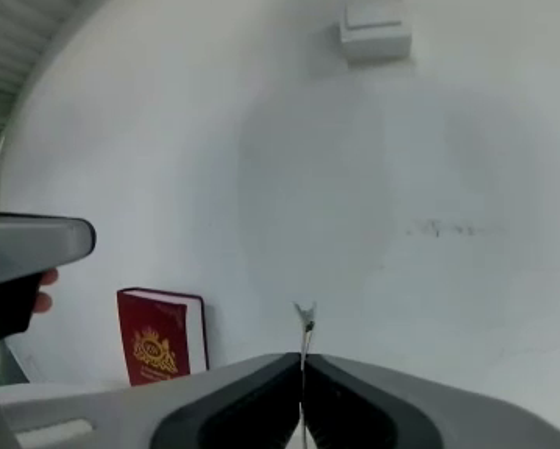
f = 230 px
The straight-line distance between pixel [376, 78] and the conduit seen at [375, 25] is 65 millimetres.
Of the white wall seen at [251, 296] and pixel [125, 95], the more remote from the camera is pixel [125, 95].
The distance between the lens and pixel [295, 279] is 291 millimetres.
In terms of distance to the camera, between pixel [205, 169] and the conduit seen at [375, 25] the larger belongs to pixel [205, 169].
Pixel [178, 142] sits 381 millimetres from the camera.
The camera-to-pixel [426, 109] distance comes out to 234 millimetres.
